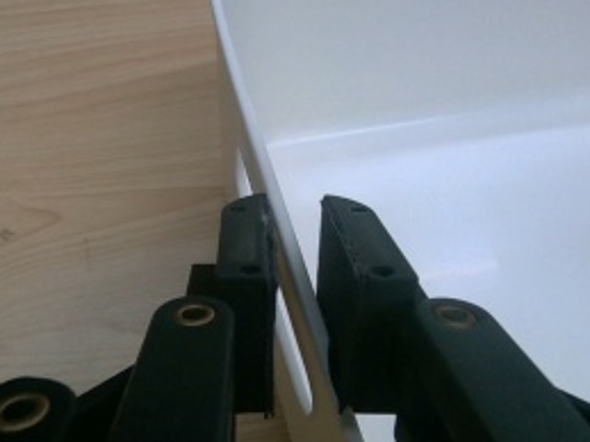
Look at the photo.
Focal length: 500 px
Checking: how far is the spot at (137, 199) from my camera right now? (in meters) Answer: ~0.203 meters
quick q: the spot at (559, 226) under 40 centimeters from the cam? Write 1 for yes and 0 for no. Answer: 1
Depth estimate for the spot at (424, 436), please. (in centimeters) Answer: ~6.9 centimeters
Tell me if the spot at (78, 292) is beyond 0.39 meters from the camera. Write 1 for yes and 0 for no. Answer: 0
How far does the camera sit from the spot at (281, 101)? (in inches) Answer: ~8.2 inches
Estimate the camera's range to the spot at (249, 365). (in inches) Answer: ~3.1 inches
